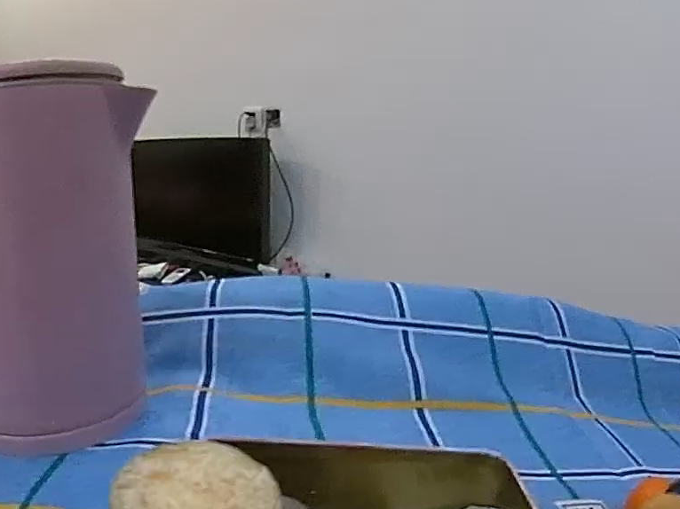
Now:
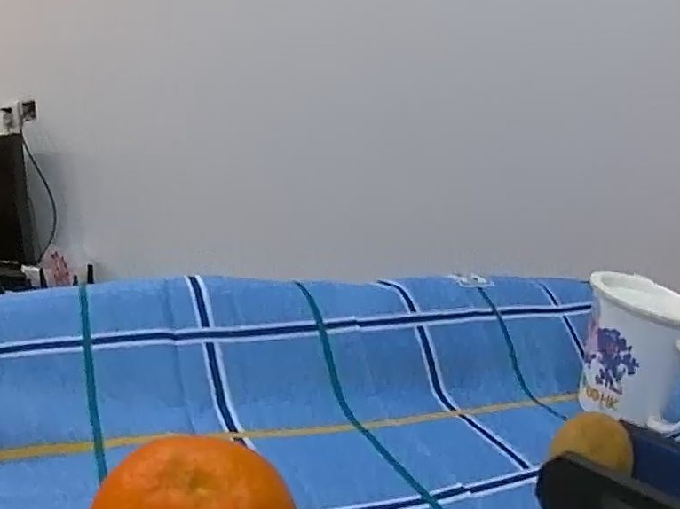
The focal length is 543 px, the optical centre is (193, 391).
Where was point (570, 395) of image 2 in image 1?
out of view
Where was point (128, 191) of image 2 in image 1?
[368, 209]
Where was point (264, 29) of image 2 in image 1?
[508, 76]
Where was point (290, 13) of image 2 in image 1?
[531, 65]
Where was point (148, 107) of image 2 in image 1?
[395, 133]
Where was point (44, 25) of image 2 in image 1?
[293, 39]
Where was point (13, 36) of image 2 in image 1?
[260, 45]
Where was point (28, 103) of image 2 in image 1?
[273, 111]
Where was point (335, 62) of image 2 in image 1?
[569, 117]
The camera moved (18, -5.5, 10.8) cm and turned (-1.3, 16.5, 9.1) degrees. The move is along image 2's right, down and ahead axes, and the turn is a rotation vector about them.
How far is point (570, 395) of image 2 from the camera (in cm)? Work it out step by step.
Match in image 1: out of view, so can't triangulate
Estimated depth ≈ 34.6 cm
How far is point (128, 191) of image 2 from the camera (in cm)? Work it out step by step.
Match in image 1: (368, 209)
Lens distortion: too large to triangulate
Estimated depth ≈ 154.8 cm
